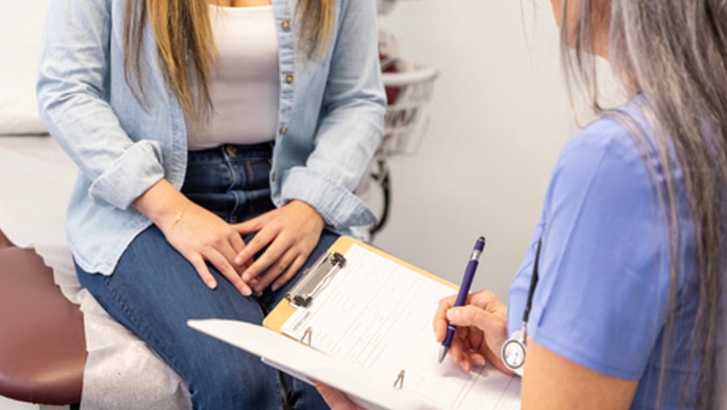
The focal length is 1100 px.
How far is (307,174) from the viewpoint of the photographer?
1.41m

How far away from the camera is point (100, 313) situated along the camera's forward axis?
1.31m

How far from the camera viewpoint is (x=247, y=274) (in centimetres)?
129

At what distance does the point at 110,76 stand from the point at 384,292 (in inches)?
19.5

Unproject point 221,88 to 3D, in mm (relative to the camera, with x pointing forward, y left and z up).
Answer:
(1377, 178, 146)

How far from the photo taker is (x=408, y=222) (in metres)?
2.71

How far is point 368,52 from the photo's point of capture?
1.51 m

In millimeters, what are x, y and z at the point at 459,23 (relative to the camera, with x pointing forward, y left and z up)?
(2522, -220, 414)

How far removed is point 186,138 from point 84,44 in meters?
0.17

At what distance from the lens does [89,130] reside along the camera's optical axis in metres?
1.32

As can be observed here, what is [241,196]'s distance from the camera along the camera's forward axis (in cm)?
139

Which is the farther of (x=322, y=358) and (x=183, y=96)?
(x=183, y=96)

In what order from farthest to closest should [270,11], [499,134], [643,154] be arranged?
[499,134] > [270,11] > [643,154]

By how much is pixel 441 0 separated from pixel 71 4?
134 cm

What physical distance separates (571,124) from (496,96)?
0.29 m

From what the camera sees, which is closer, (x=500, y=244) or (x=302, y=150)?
(x=302, y=150)

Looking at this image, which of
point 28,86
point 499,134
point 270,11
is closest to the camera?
point 270,11

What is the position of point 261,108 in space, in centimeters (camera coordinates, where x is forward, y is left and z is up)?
(141, 13, 12)

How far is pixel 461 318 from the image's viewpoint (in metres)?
1.02

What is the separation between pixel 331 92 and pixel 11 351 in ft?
1.86

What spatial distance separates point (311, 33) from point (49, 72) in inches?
12.9

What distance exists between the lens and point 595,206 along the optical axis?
737mm
